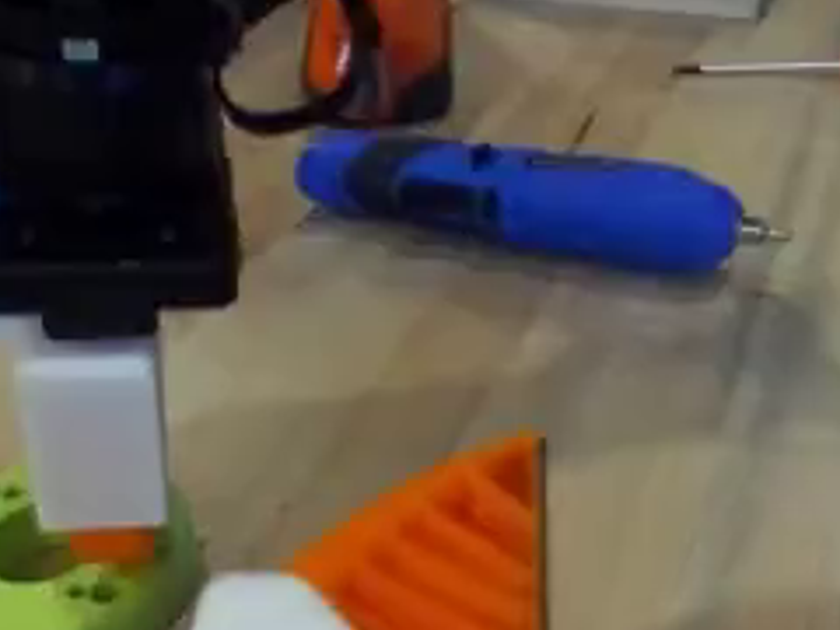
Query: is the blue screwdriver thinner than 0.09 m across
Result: yes
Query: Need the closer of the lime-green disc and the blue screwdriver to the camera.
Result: the lime-green disc
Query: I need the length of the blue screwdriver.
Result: 0.22 m
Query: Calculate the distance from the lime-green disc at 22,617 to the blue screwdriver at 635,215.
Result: 0.29 m
